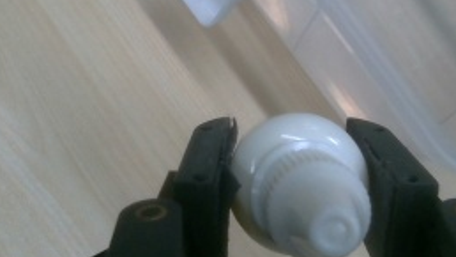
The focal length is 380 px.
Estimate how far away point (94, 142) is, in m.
0.222
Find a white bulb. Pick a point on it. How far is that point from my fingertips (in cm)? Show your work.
Where the fingertips would meet: pixel (282, 151), depth ~ 11.2 cm
White bulb: pixel (301, 179), depth ~ 7.3 cm
Ahead = object depth - fingertip depth = 7.3 - 11.2 = -3.9 cm
Right of the fingertips ~ 0.1 cm
Down from the fingertips ~ 0.3 cm
Straight-line distance = sqrt(ahead**2 + right**2 + down**2) = sqrt((-3.9)**2 + 0.1**2 + 0.3**2) = 3.9 cm
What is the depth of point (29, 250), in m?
0.218
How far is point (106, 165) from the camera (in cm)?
22.2
